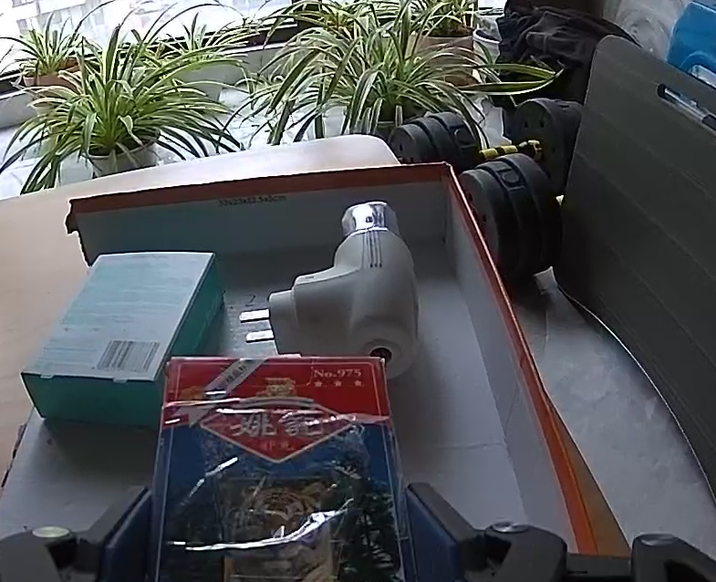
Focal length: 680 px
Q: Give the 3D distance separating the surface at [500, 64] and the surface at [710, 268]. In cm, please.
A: roughly 74.0cm
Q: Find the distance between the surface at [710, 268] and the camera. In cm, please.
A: Its depth is about 66.9cm.
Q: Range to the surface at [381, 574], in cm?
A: Looks like 11.9cm.
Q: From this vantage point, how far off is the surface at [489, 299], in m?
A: 0.303m or so.
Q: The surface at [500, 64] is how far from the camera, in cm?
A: The surface at [500, 64] sits about 127.3cm away.
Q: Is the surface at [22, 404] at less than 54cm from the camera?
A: Yep
